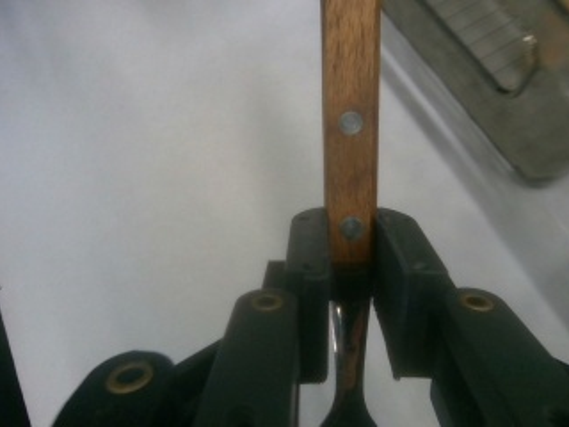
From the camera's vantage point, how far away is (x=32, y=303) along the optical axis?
19.2 cm

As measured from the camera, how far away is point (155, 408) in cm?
5.2

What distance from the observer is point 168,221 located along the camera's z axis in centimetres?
19.4

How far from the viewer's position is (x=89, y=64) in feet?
0.755

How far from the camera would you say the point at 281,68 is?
209 millimetres

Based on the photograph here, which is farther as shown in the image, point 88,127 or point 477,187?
point 88,127

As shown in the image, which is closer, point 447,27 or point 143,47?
point 447,27

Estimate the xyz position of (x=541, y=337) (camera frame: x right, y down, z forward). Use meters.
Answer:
(0.107, 0.051, 0.151)

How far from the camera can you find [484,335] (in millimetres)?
58

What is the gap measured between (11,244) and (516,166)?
9.71 inches

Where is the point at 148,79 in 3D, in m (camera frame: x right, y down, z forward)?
(-0.075, -0.075, 0.221)

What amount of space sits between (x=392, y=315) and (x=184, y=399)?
41mm

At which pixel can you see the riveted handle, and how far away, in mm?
(351,107), 83 mm

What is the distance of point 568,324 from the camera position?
151 millimetres

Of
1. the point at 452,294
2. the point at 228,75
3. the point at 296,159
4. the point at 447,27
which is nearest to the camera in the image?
the point at 452,294

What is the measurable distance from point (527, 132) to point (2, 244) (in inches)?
9.83

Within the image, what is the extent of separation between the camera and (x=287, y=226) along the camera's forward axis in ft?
0.601

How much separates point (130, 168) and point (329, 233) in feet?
0.496
